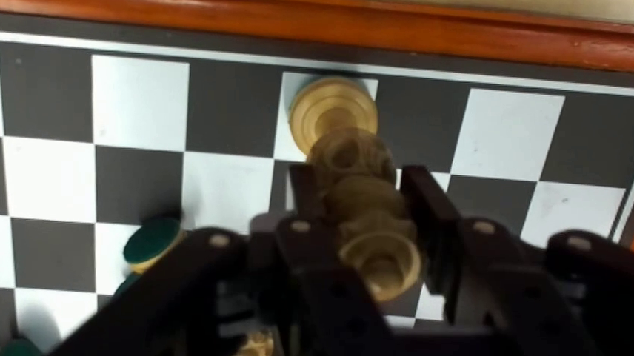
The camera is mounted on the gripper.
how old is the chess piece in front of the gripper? i can't tell its age from a photo.
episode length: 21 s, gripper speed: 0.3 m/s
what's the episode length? 21 s
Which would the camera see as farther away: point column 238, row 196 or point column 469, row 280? Point column 238, row 196
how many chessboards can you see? just one
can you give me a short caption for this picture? a dark robot gripper reaches over a pale wooden chess piece on a black and white board.
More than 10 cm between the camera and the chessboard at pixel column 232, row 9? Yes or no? Yes
